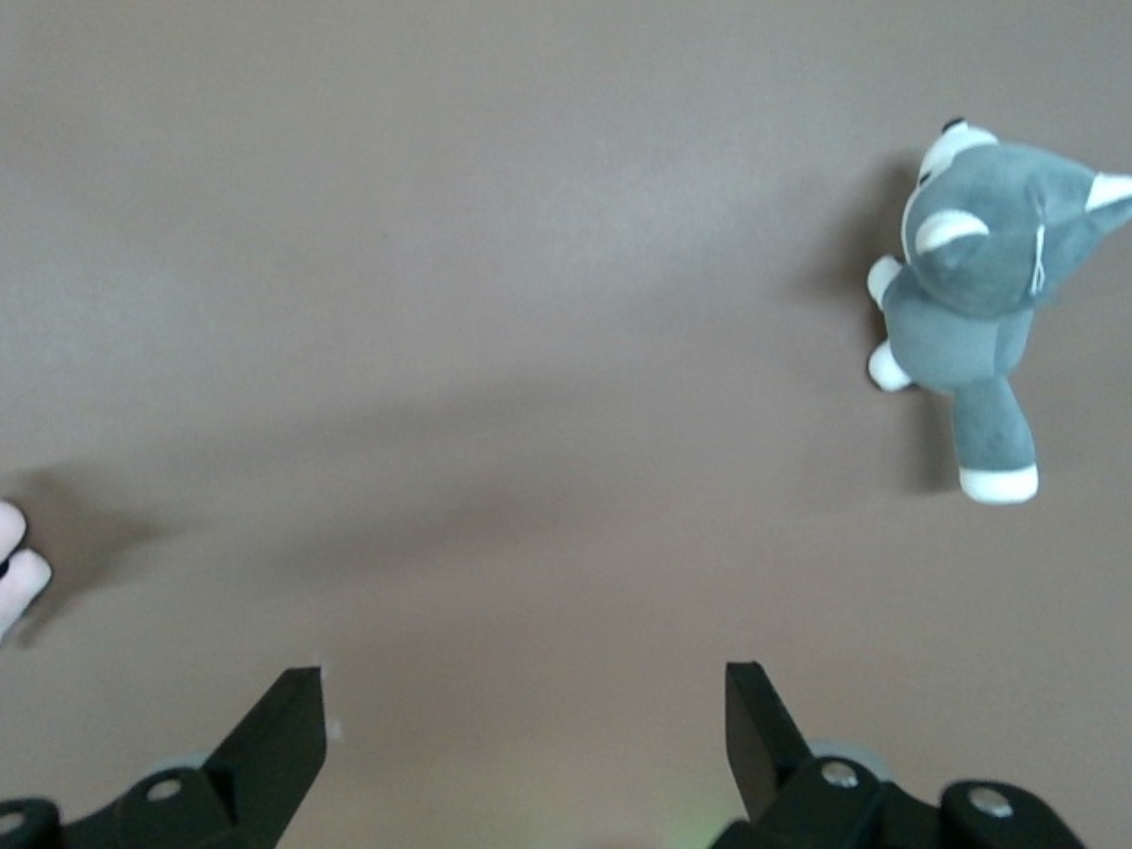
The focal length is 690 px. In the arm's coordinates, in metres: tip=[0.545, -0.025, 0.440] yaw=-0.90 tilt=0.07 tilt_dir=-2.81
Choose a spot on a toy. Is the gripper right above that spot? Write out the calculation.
Toy: pixel (1003, 220)
Where the gripper would land: (563, 405)
Error right in the picture ≈ 0.280 m
Error up in the picture ≈ 0.138 m
Picture right, in the arm's axes = (cos(yaw), sin(yaw)) = (cos(-0.90), sin(-0.90)) = (0.622, -0.783)
Picture up, in the arm's axes = (-sin(yaw), cos(yaw)) = (0.783, 0.622)
Move = error right × picture right + error up × picture up = 0.280 × (0.622, -0.783) + 0.138 × (0.783, 0.622) = (0.282, -0.133) m
Goal = tip + move = (0.545, -0.025) + (0.282, -0.133) = (0.827, -0.158) m
Distance to move = √(0.282² + (-0.133)²) = 0.312 m
Lined up (within 0.02 m)? 0.312 ≥ 0.02, so no
